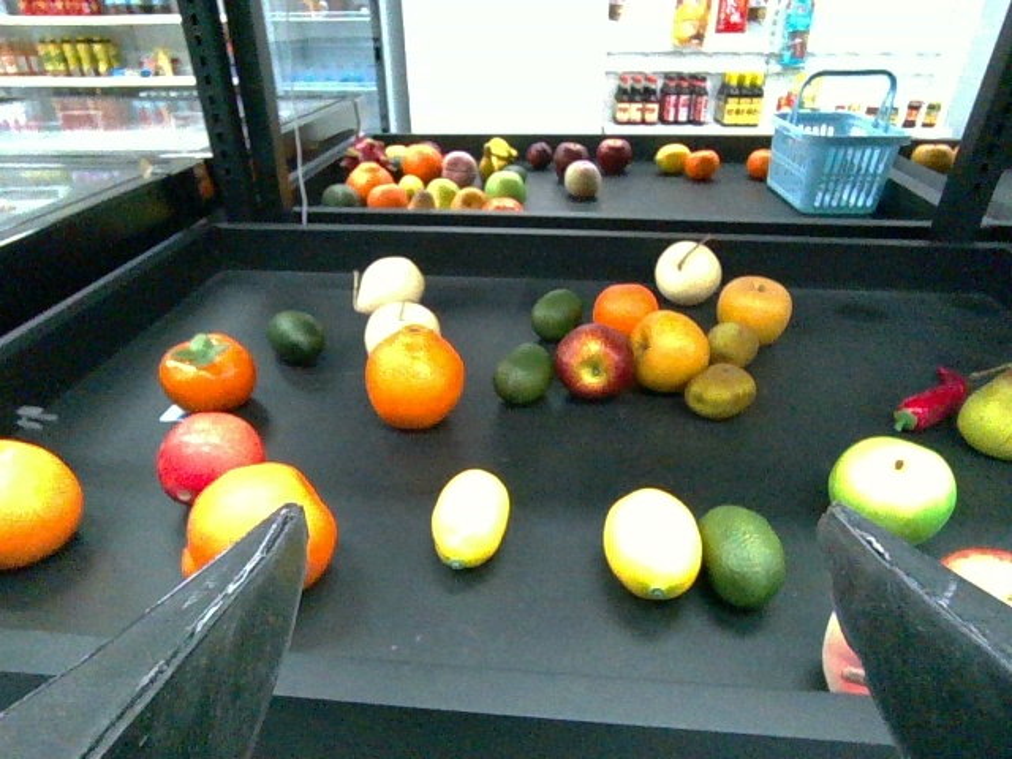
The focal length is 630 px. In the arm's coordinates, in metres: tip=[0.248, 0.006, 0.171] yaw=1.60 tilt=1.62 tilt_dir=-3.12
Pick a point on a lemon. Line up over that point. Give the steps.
Lemon: at (653, 539)
Spot straight below the gripper: below the image
Error right in the image ≈ 0.088 m
Error up in the image ≈ 0.263 m
Image right, in the arm's axes = (cos(yaw), sin(yaw)) = (cos(1.60), sin(1.60)) = (-0.029, 1.000)
Image up, in the arm's axes = (-sin(yaw), cos(yaw)) = (-1.000, -0.029)
Move = error right × image right + error up × image up = 0.088 × (-0.029, 1.000) + 0.263 × (-1.000, -0.029) = (-0.266, 0.080) m
New position = tip + move = (0.248, 0.006) + (-0.266, 0.080) = (-0.018, 0.086) m
Length of the move = √((-0.266)² + 0.080²) = 0.278 m
Lined up before the move (within 0.02 m)? 0.278 ≥ 0.02, so no
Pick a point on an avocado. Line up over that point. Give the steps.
Avocado: at (740, 554)
Spot straight below the gripper: below the image
Error right in the image ≈ 0.149 m
Error up in the image ≈ 0.259 m
Image right, in the arm's axes = (cos(yaw), sin(yaw)) = (cos(1.60), sin(1.60)) = (-0.029, 1.000)
Image up, in the arm's axes = (-sin(yaw), cos(yaw)) = (-1.000, -0.029)
Move = error right × image right + error up × image up = 0.149 × (-0.029, 1.000) + 0.259 × (-1.000, -0.029) = (-0.263, 0.141) m
New position = tip + move = (0.248, 0.006) + (-0.263, 0.141) = (-0.015, 0.147) m
Length of the move = √((-0.263)² + 0.141²) = 0.298 m
Lined up before the move (within 0.02 m)? 0.298 ≥ 0.02, so no
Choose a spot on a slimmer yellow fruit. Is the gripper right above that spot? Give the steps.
Slimmer yellow fruit: at (470, 516)
Spot straight below the gripper: below the image
Error right in the image ≈ -0.042 m
Error up in the image ≈ 0.302 m
Image right, in the arm's axes = (cos(yaw), sin(yaw)) = (cos(1.60), sin(1.60)) = (-0.029, 1.000)
Image up, in the arm's axes = (-sin(yaw), cos(yaw)) = (-1.000, -0.029)
Move = error right × image right + error up × image up = -0.042 × (-0.029, 1.000) + 0.302 × (-1.000, -0.029) = (-0.301, -0.051) m
New position = tip + move = (0.248, 0.006) + (-0.301, -0.051) = (-0.053, -0.045) m
Length of the move = √((-0.301)² + (-0.051)²) = 0.305 m
Lined up (within 0.02 m)? 0.305 ≥ 0.02, so no
